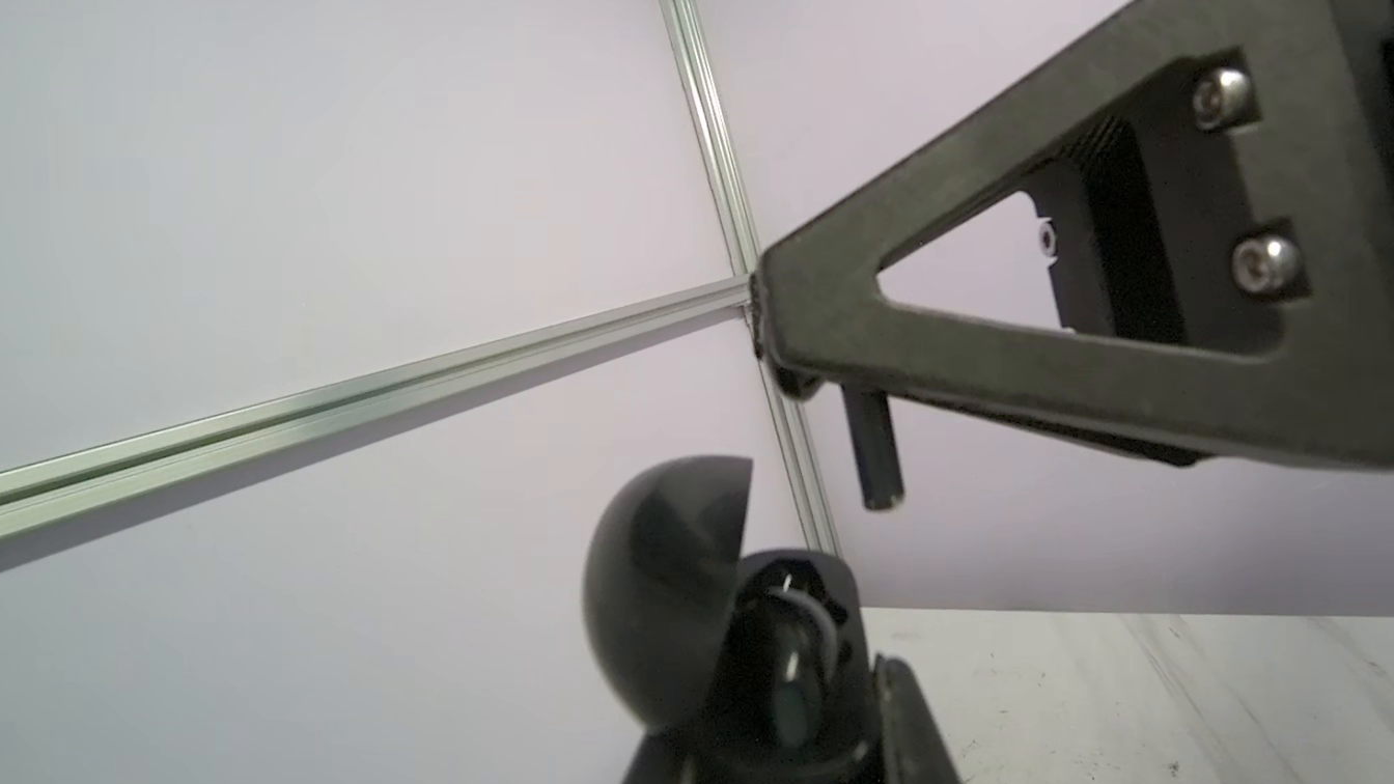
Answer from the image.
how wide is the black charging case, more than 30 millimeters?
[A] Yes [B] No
B
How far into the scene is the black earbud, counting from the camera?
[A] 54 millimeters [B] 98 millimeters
B
